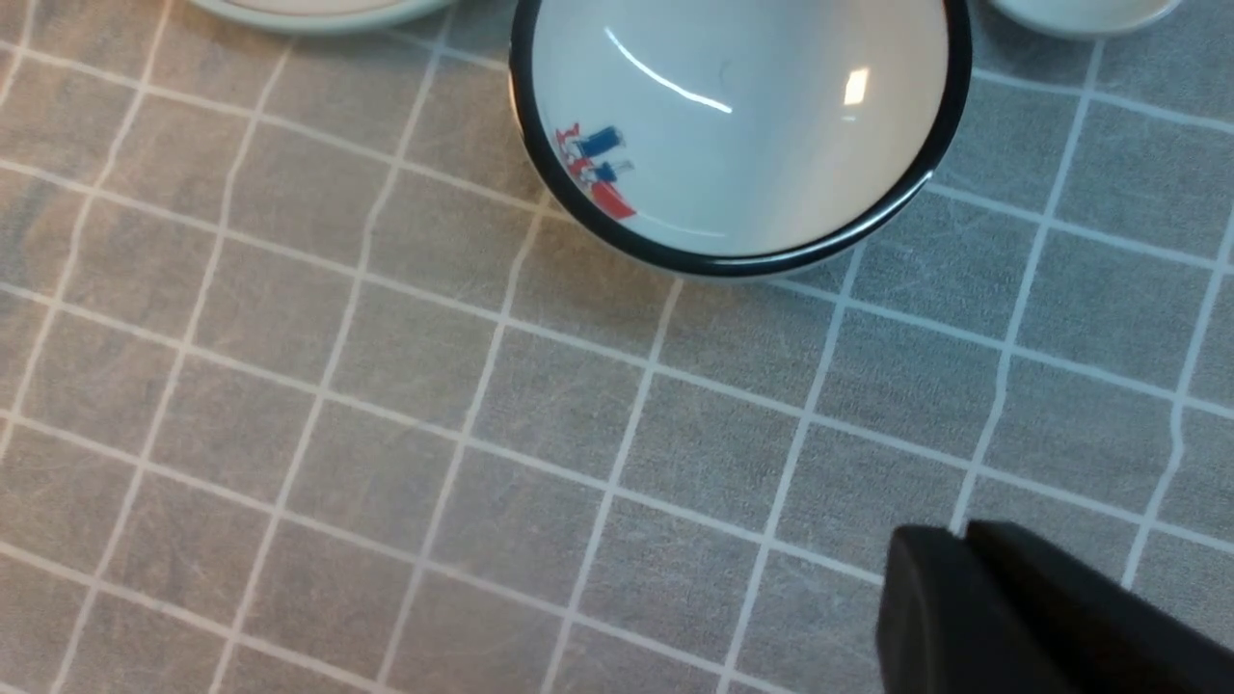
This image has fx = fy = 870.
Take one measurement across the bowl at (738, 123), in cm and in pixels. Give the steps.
Physical size ≈ 10.5 cm
Edges: (523, 139), (952, 139)
Size in the image = 952 - 523 = 429 px
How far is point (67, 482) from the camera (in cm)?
27.9
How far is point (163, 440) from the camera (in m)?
0.278
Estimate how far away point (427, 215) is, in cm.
27.7
